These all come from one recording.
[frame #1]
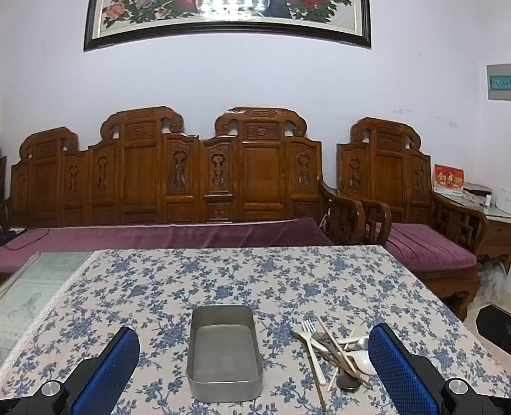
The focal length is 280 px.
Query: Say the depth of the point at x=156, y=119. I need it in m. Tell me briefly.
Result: 1.53m, roughly.
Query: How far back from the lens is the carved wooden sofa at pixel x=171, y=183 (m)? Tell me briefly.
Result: About 1.57m.
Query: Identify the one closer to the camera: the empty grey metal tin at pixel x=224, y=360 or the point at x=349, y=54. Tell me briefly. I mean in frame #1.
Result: The empty grey metal tin at pixel x=224, y=360, I think.
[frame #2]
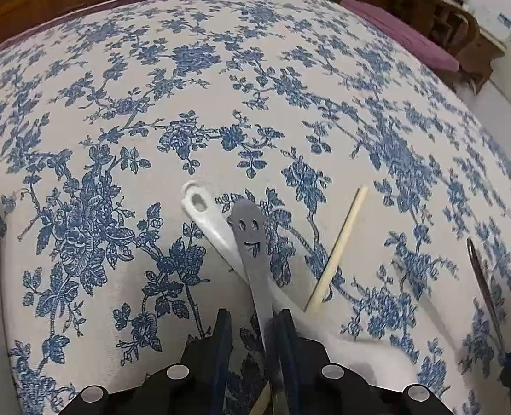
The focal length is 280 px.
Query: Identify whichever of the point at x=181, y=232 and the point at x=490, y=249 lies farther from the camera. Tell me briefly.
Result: The point at x=490, y=249, I'd say.
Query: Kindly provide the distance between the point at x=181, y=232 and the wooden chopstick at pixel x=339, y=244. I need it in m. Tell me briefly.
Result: Approximately 0.09m.
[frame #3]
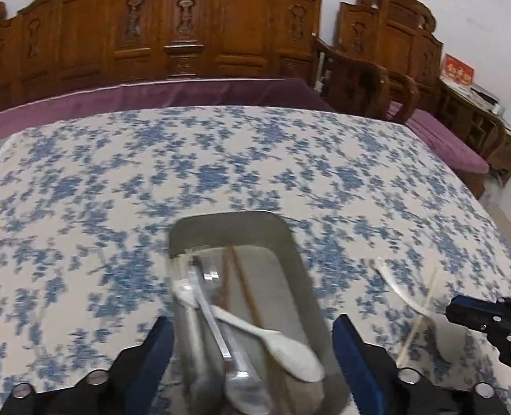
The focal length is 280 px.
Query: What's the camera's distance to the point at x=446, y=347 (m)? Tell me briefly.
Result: 0.25m, roughly.
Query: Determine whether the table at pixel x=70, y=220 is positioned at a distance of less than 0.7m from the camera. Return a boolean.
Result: true
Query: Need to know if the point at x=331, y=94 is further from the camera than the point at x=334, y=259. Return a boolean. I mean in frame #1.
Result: true
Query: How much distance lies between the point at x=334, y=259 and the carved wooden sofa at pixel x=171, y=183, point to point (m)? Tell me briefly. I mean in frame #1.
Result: Close to 1.04m.
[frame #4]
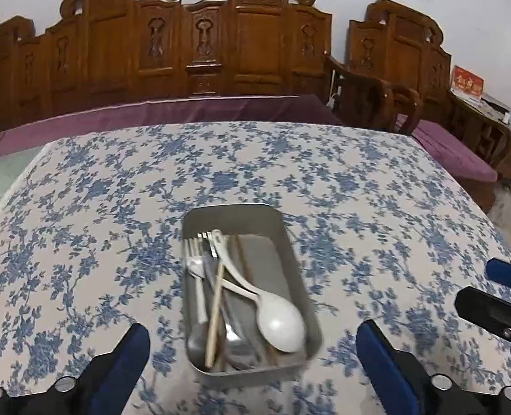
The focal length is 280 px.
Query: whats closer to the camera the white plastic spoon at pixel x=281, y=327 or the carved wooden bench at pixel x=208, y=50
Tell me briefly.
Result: The closer one is the white plastic spoon.
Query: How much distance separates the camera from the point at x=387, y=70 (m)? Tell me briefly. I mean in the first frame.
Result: The point at x=387, y=70 sits about 1.57m away.
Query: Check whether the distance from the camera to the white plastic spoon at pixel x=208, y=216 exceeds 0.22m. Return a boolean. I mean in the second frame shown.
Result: false
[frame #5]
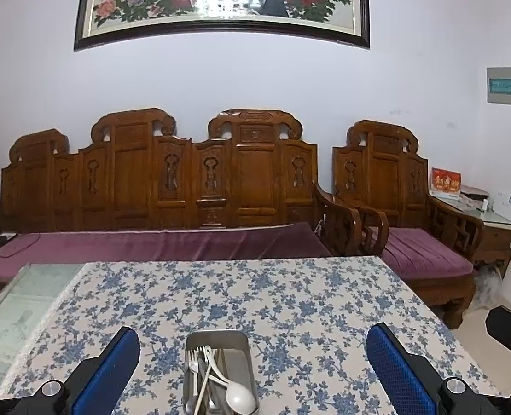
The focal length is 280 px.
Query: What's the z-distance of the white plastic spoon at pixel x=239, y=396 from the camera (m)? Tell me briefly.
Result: About 0.39m from the camera.
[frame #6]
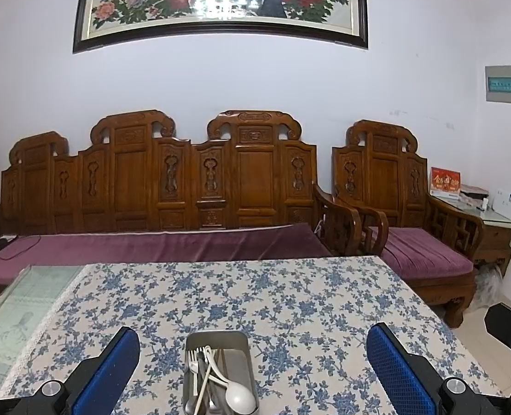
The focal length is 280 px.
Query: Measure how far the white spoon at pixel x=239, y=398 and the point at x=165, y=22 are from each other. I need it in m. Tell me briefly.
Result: roughly 1.79m
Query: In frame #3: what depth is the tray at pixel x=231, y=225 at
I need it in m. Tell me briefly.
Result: The camera is 0.30m from the tray at pixel x=231, y=225.
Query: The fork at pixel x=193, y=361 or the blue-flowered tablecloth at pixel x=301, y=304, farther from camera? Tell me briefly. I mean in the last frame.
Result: Probably the blue-flowered tablecloth.
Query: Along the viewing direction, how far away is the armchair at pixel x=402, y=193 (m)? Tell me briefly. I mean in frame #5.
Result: I'd say 1.65m.
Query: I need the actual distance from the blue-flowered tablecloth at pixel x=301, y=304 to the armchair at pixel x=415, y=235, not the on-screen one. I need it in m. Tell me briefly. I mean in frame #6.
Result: That's roughly 1.15m.
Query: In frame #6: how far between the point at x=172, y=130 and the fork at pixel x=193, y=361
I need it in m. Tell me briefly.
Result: Approximately 1.31m.
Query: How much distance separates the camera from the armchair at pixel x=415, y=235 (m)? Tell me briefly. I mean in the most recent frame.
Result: About 1.49m from the camera.
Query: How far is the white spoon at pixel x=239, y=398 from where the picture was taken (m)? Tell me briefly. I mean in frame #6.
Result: I'd say 0.38m.
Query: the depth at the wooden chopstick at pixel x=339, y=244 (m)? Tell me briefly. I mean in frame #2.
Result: It's 0.16m away.
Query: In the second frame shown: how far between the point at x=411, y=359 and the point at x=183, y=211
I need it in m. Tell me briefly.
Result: approx 0.15m
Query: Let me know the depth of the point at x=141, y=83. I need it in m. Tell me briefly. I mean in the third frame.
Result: 1.01m from the camera.
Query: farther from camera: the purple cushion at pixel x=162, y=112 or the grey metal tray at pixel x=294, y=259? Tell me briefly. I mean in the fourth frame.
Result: The purple cushion is further away.
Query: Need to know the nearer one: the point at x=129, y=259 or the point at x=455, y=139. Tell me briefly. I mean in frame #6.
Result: Closer: the point at x=129, y=259
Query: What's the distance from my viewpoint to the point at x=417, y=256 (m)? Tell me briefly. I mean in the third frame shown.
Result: It's about 0.35m away.
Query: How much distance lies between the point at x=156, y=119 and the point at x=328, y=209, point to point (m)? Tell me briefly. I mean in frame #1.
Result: 1.10m or so.
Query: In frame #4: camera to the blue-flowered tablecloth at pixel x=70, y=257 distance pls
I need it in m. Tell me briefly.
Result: Somewhere near 0.33m.
